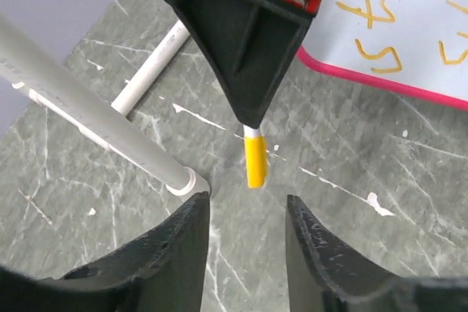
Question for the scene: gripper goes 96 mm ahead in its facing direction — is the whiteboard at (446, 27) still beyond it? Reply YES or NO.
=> YES
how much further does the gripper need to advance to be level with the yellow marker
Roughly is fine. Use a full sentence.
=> Along the tool axis, the yellow marker sits beyond the tool tip by 78 mm.
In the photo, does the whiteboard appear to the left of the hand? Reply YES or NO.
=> NO
